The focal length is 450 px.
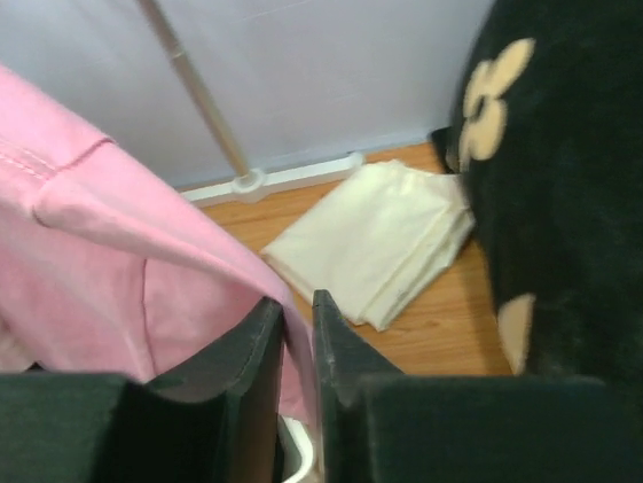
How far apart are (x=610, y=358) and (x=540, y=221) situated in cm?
9.1

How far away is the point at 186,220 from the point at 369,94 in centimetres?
60.9

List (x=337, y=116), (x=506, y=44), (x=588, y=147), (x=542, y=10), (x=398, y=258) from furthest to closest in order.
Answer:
1. (x=337, y=116)
2. (x=398, y=258)
3. (x=506, y=44)
4. (x=542, y=10)
5. (x=588, y=147)

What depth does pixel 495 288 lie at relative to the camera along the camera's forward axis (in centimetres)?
33.7

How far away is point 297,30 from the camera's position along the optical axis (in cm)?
63.0

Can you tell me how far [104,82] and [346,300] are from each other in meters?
0.533

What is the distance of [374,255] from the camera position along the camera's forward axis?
54.4cm

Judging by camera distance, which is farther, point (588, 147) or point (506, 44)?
point (506, 44)

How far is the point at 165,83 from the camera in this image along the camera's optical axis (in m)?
0.701

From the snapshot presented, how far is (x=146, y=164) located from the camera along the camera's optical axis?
822mm

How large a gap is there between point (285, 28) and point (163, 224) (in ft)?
1.895

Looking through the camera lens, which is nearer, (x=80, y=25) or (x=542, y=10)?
(x=542, y=10)

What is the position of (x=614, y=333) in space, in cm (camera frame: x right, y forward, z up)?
(12.8, 19.4, -4.0)

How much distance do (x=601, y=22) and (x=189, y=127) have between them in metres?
0.632

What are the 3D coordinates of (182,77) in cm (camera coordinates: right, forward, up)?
(-17.4, 55.5, 20.5)

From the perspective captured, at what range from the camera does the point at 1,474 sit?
0.029m

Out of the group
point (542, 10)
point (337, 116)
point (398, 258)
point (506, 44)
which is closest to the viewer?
point (542, 10)

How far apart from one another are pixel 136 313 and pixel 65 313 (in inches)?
1.79

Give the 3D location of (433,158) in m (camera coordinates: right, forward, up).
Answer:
(0.167, 0.665, 0.123)

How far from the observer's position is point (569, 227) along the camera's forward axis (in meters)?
0.235

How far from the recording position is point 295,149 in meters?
0.774

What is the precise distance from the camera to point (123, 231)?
131mm
